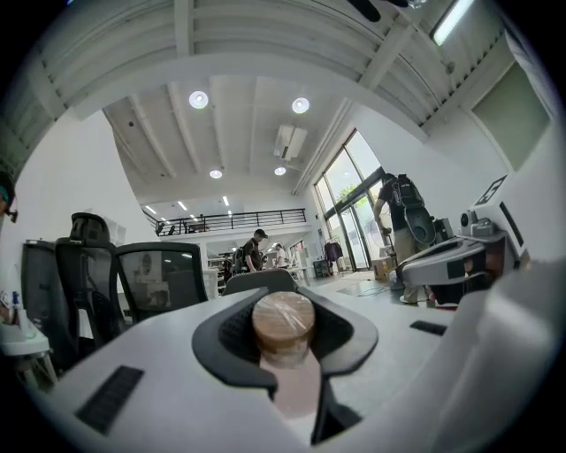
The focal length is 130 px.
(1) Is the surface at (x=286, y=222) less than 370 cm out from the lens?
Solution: No.
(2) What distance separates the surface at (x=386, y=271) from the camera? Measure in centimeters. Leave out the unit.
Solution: 253.3
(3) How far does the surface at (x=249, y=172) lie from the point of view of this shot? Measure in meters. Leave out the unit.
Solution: 6.706
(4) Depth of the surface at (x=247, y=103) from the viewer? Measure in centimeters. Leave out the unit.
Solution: 357.9
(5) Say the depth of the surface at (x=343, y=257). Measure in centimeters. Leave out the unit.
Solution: 543.3
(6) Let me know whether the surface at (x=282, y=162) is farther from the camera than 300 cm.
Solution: Yes.
